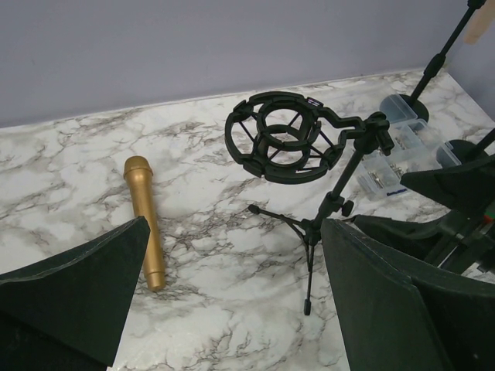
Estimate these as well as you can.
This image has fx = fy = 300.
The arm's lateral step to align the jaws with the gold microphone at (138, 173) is 18.2 cm to the left.
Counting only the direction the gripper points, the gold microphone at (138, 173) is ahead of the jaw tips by 26.8 cm.
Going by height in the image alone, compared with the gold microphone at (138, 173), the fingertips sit lower.
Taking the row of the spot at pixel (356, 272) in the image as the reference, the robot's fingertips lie above it.
